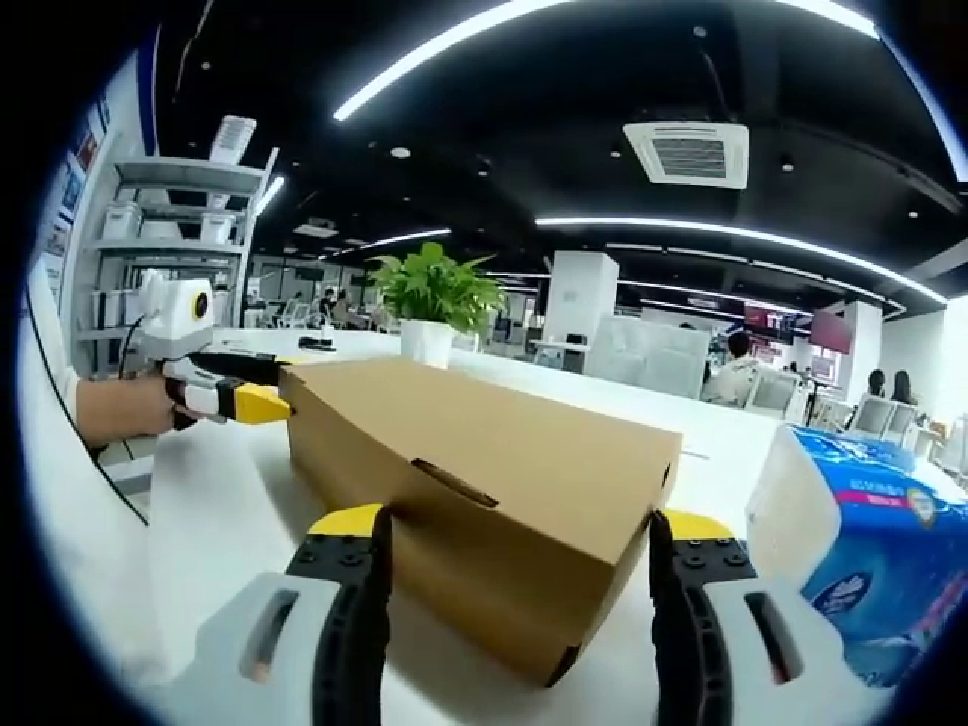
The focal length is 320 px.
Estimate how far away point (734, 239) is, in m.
3.445
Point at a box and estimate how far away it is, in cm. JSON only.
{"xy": [522, 498], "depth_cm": 9.7}
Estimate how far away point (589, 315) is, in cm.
509.0
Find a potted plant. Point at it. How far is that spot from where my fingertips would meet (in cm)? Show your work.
Where the fingertips would meet: at (537, 498), depth ~ 12.8 cm
Potted plant: at (439, 295), depth ~ 76.8 cm
Ahead = object depth - fingertip depth = 76.8 - 12.8 = 64.0 cm
Right of the fingertips ~ -19.0 cm
Down from the fingertips ~ -23.8 cm
Distance = sqrt(ahead**2 + right**2 + down**2) = sqrt(64.0**2 + (-19.0)**2 + (-23.8)**2) = 70.9 cm
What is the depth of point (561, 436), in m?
0.155
